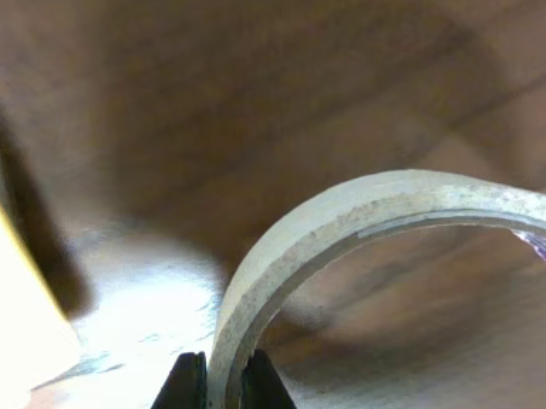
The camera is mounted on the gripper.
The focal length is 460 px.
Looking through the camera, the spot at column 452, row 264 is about 129 millimetres away.
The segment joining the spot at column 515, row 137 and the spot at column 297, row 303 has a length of 70 millimetres.
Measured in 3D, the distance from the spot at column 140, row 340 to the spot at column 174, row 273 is 22 millimetres.
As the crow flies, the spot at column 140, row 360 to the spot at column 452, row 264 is 90 millimetres.
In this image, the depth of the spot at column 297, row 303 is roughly 126 millimetres.
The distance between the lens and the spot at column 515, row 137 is 123 millimetres.
